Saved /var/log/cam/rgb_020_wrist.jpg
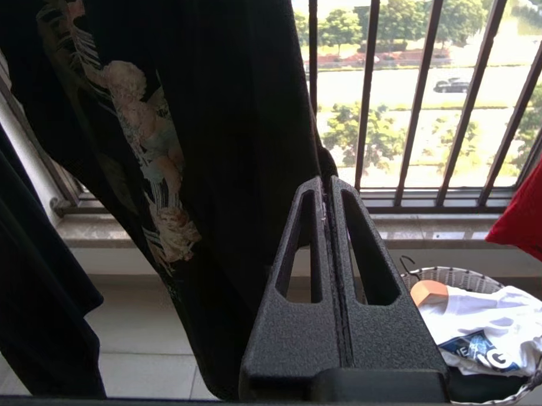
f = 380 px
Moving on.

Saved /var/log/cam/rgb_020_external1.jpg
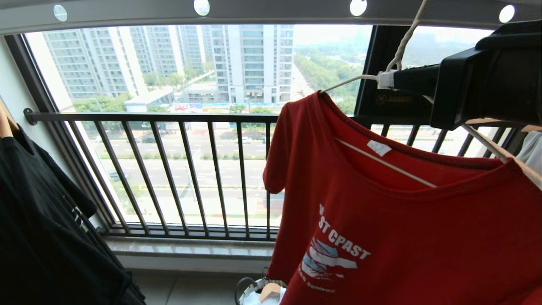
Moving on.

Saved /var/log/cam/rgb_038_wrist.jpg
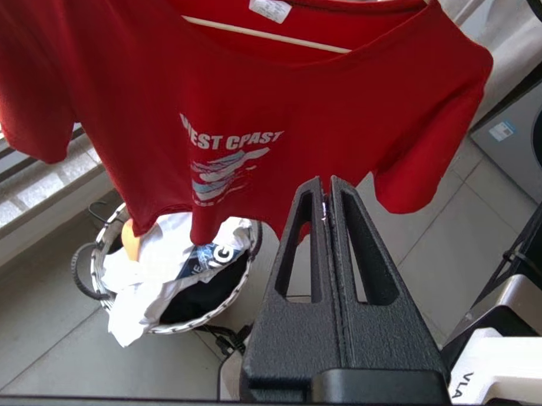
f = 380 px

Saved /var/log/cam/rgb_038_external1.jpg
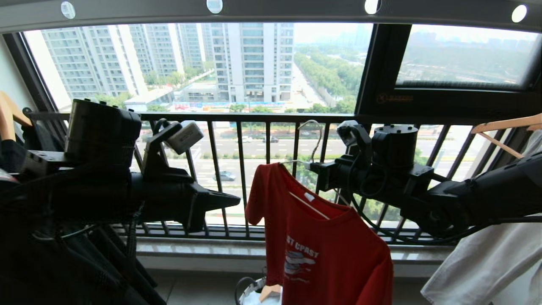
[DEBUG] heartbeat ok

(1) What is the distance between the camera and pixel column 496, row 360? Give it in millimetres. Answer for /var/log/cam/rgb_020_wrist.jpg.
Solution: About 791 mm.
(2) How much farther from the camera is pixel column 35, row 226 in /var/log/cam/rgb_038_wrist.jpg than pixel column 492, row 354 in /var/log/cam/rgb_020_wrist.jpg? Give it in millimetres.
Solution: 285 mm.
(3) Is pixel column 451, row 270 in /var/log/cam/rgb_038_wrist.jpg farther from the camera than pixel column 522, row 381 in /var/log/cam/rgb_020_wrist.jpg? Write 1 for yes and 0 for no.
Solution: 1
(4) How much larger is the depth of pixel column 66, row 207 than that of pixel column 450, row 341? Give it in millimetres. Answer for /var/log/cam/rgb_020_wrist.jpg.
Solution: About 476 mm.
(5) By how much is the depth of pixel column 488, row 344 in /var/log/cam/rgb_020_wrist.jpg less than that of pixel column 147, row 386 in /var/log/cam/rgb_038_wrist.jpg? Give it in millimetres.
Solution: 328 mm.
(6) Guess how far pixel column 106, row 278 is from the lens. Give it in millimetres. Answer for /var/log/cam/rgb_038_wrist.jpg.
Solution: About 933 mm.
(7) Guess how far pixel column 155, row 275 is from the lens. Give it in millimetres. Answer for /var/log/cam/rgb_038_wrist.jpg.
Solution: About 913 mm.
